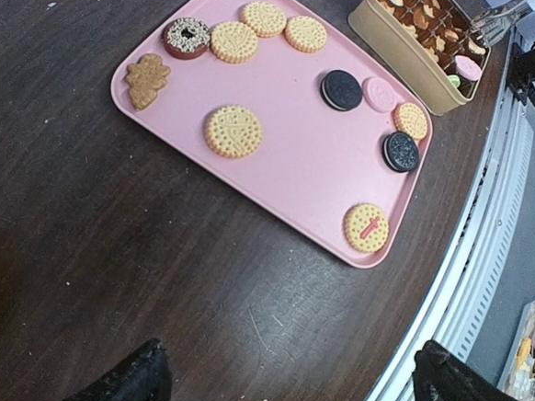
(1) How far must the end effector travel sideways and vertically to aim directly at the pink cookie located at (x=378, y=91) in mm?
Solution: right by 97 mm and up by 66 mm
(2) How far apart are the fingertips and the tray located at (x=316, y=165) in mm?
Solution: 218 mm
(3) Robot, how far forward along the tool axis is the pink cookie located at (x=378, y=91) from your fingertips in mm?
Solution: 290 mm
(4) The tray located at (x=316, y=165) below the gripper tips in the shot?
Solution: no
